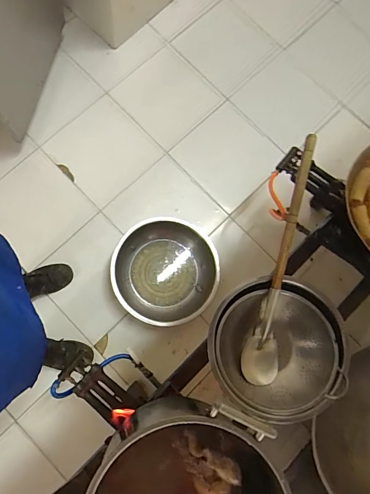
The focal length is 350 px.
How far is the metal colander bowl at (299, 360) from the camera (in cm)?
103.2
